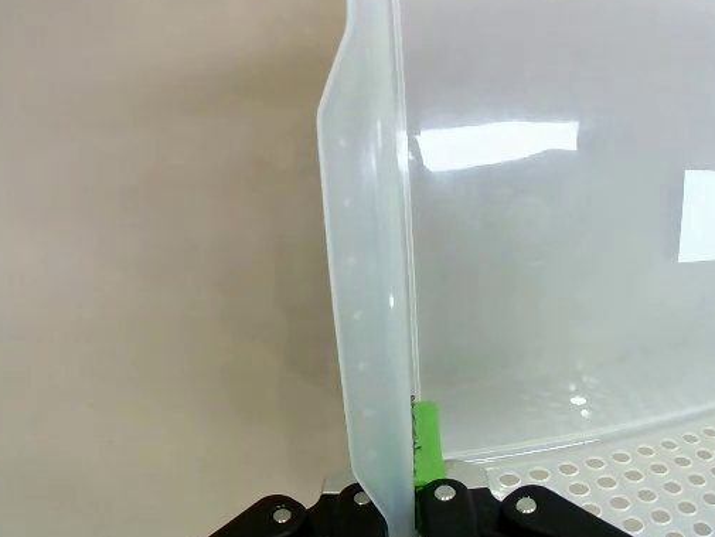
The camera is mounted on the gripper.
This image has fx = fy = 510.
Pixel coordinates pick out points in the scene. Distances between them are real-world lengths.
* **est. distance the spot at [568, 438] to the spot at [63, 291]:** 21 centimetres
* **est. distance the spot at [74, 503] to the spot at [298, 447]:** 13 centimetres
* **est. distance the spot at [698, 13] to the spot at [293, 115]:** 15 centimetres
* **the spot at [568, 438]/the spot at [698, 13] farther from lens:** the spot at [568, 438]
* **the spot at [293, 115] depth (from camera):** 16 centimetres
